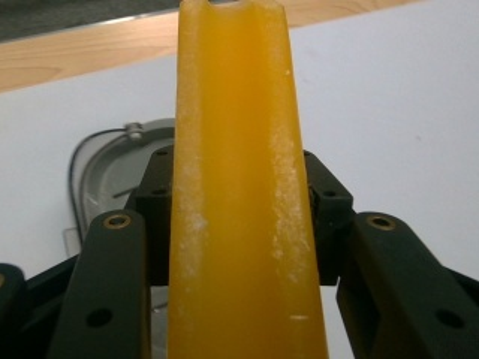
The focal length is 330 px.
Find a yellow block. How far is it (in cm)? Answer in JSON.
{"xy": [246, 310], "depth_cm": 6.8}
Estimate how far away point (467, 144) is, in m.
0.261
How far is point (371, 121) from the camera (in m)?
0.258
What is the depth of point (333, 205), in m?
0.081
